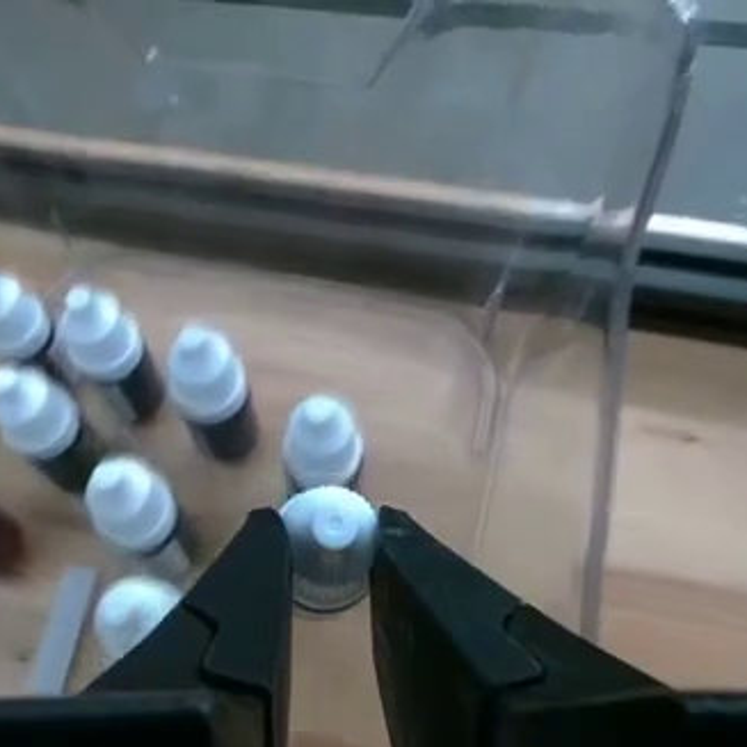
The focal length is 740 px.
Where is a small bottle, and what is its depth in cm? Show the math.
Position in the image: (202, 364)
Opposite edges: (171, 403), (245, 385)
Apparent size = √((245 - 171)² + (403 - 385)²) = 76 px
Physical size ≈ 1.8 cm
Depth = focal length × physical size / apparent size = 740 × 1.8 / 76 = 17.5 cm
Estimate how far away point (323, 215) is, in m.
0.21
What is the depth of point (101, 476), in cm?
15.7
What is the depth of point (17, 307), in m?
0.18
